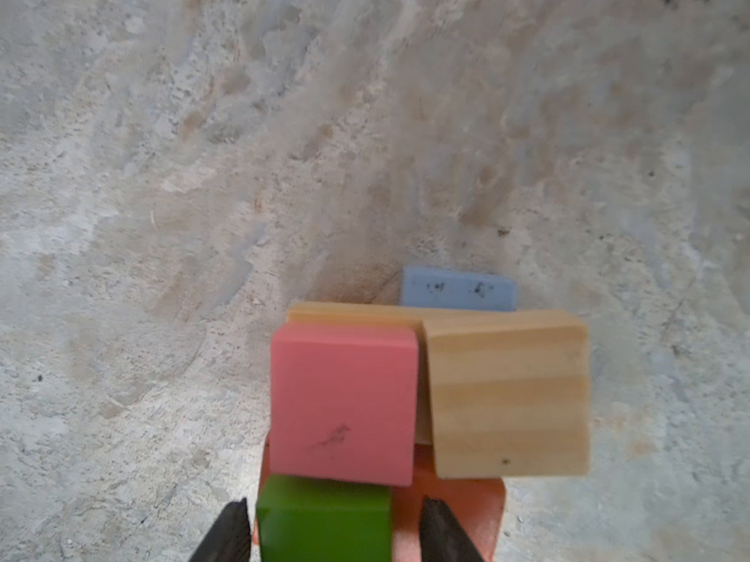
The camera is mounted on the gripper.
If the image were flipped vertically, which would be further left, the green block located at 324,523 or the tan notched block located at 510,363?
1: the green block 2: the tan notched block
1
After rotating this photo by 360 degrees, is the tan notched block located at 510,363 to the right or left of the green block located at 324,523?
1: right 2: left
1
